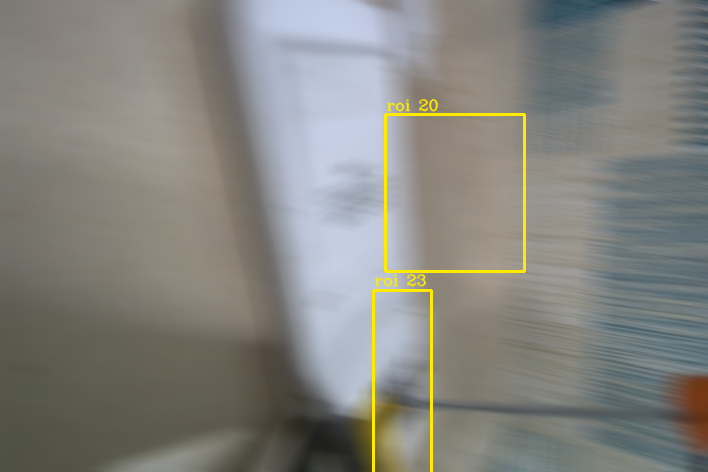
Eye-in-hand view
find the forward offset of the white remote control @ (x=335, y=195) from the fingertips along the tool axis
Around 2.1 cm
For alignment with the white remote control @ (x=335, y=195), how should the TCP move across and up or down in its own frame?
0.3 cm to the right, 6.1 cm up
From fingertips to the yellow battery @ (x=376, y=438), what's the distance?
Around 1.6 cm
